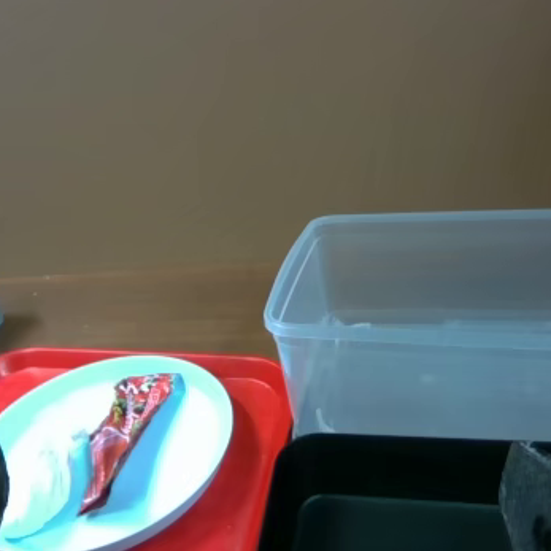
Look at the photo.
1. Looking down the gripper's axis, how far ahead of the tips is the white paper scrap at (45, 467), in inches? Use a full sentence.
Along where the gripper points, the separation between its tips and the white paper scrap at (45, 467) is 7.1in.
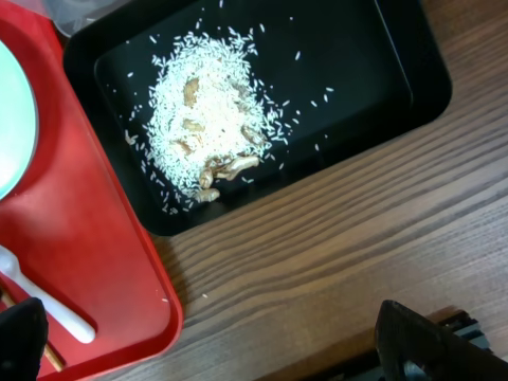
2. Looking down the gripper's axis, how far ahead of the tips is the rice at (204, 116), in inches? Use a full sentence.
Along where the gripper points, the separation between its tips and the rice at (204, 116) is 9.4in.
